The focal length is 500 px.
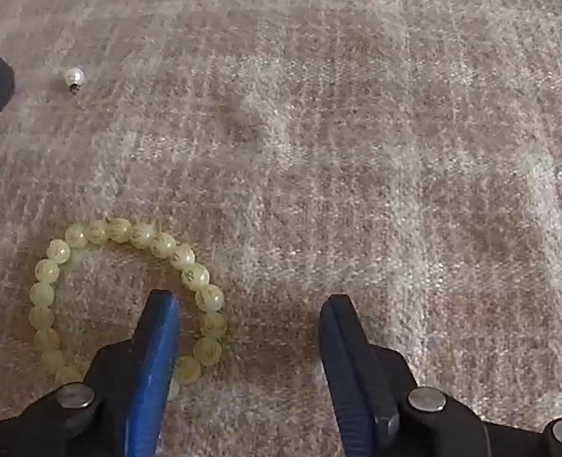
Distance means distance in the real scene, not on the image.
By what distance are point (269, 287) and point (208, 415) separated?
39 millimetres

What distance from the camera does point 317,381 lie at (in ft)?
0.411

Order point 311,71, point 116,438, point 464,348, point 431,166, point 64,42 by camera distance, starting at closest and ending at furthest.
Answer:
1. point 116,438
2. point 464,348
3. point 431,166
4. point 311,71
5. point 64,42

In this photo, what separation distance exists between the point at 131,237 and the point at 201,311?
33 mm

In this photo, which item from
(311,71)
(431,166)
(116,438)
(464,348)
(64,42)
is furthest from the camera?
(64,42)

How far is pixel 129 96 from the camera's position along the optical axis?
178mm

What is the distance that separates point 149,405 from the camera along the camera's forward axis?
0.083 m

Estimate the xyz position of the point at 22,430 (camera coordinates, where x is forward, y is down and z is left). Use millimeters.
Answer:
(67, 34, 41)

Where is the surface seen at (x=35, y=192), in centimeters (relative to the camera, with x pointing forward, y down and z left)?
(16.0, -1.1, 8.7)

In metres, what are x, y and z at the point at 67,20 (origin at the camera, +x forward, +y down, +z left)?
(0.210, -0.100, 0.104)

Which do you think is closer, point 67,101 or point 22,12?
point 67,101

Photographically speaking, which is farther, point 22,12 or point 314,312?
point 22,12

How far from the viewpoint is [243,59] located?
183 mm

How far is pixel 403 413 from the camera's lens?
79mm

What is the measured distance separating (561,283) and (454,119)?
0.067 meters

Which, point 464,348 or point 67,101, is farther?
point 67,101

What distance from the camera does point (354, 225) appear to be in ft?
0.477

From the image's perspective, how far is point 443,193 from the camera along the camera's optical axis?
0.148 meters

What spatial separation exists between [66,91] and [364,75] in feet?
0.395

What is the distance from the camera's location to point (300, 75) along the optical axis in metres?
0.176

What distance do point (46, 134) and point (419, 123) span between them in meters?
0.139

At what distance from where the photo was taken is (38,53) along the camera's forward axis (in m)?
0.200

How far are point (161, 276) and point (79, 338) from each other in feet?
0.102
